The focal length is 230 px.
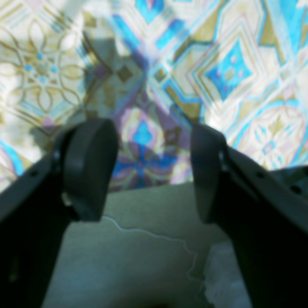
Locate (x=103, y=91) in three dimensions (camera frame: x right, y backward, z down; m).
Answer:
(-0.031, -0.143, -0.038)

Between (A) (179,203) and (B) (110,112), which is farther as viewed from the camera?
(A) (179,203)

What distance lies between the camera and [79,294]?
137.1 centimetres

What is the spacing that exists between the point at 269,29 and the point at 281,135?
0.10 m

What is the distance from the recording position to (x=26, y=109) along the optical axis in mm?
132

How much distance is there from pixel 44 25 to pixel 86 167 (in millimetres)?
85

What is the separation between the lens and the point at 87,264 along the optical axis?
1.28 metres

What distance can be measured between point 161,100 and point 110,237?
3.967 ft

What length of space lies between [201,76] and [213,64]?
11 millimetres

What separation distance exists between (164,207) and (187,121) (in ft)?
3.78

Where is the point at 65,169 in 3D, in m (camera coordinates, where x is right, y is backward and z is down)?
(-0.031, -0.080, 0.005)

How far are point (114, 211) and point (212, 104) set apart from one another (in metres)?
1.07

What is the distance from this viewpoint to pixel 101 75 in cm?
13.8

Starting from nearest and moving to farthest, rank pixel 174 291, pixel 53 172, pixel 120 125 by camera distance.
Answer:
pixel 53 172, pixel 120 125, pixel 174 291

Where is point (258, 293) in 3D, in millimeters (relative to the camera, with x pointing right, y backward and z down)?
(33, -76, 45)

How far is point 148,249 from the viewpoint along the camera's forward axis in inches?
55.24

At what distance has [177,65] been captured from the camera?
0.497ft

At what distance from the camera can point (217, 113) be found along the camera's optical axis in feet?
0.59

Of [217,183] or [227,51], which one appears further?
[227,51]

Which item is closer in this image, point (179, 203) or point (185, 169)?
point (185, 169)

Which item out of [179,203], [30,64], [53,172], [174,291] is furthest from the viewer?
[174,291]

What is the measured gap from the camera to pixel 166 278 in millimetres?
1618

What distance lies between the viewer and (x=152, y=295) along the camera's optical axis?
165.9 cm
